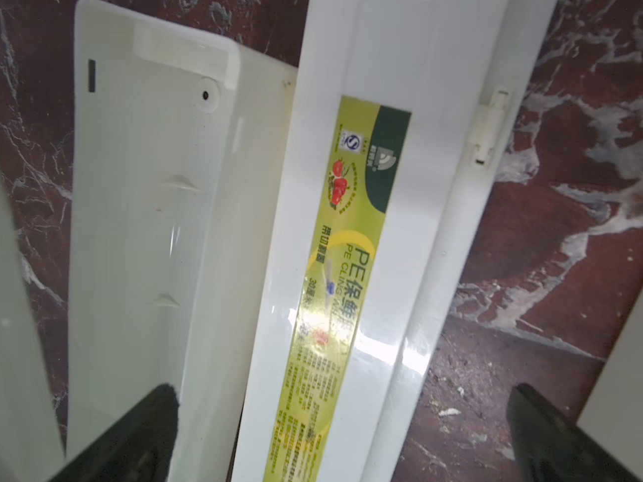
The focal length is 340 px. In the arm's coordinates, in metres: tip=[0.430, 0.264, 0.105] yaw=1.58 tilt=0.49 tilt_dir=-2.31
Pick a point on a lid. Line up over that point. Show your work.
Lid: pixel (392, 71)
Where the gripper would land: (390, 313)
Gap right in the image ~ 0.001 m
Gap up in the image ~ 0.095 m
Image right, in the arm's axes = (cos(yaw), sin(yaw)) = (cos(1.58), sin(1.58)) = (-0.009, 1.000)
Image up, in the arm's axes = (-sin(yaw), cos(yaw)) = (-1.000, -0.009)
Move = gap right * image right + gap up * image up = 0.001 * (-0.009, 1.000) + 0.095 * (-1.000, -0.009) = (-0.095, 0.000) m
Goal = tip + move = (0.430, 0.264) + (-0.095, 0.000) = (0.335, 0.264) m
Length of the move = sqrt((-0.095)**2 + 0.000**2) = 0.095 m
Lined up before the move (within 0.02 m)? 0.095 >= 0.02, so no
